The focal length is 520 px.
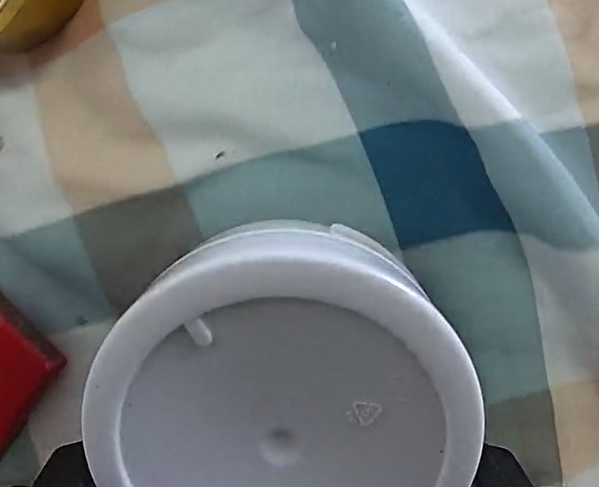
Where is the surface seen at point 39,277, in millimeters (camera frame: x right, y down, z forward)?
(-68, 8, 125)

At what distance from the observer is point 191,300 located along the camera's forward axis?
0.081m

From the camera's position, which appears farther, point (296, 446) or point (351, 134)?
point (351, 134)

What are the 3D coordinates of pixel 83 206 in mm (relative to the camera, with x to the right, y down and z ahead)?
(-52, -9, 119)

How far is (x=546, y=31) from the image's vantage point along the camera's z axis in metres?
0.107

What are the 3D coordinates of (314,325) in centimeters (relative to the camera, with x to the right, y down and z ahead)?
(0.2, 1.3, 8.4)

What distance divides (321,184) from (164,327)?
51mm

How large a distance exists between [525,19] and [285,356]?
93 mm

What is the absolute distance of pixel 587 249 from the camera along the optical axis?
109 mm

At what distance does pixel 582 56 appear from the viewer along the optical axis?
10.7 cm

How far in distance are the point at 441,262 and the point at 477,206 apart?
0.60 inches

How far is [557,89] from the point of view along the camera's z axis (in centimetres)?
10.8

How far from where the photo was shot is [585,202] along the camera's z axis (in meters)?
0.109

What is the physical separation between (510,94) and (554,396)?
2.93 inches

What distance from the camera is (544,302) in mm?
115

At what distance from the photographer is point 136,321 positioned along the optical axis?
3.21 inches

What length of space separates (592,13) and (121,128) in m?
0.118

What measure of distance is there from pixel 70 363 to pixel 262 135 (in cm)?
7.8

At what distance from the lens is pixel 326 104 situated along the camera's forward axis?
114 mm

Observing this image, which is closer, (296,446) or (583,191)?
(296,446)

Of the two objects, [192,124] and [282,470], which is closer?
[282,470]
